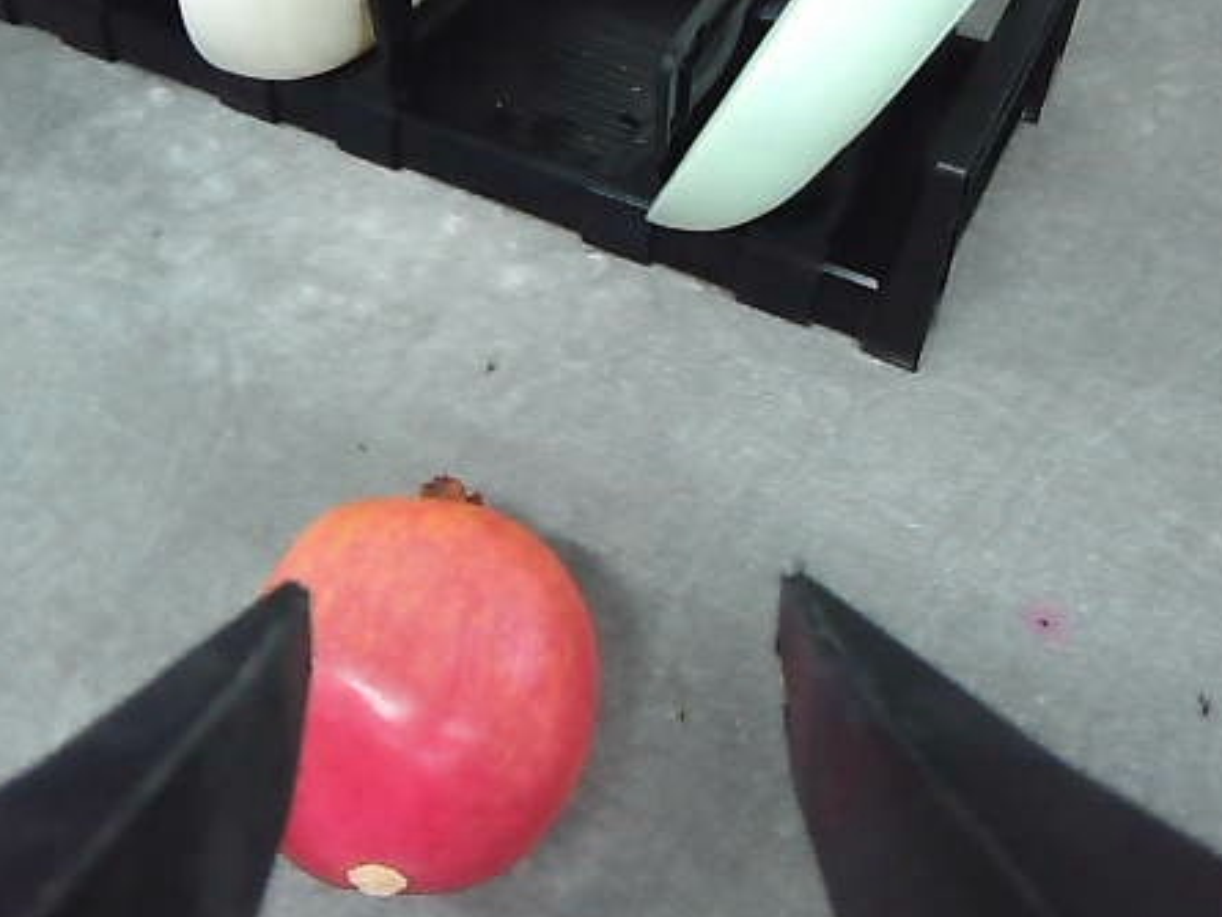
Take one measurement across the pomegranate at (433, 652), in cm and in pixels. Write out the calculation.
Physical size ≈ 7.8 cm
Opposite edges: (422, 491), (451, 891)
Size in the image = √((451 − 422)² + (891 − 491)²) = 401 px
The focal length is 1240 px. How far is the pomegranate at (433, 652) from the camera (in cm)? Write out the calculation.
Depth = focal length × physical size / size in the image = 1240 × 7.8 / 401 = 24.1 cm
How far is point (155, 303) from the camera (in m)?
0.383
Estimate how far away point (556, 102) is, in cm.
41.2
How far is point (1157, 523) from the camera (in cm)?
31.4
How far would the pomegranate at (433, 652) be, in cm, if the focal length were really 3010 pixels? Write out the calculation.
Depth = focal length × physical size / size in the image = 3010 × 7.8 / 401 = 58.5 cm
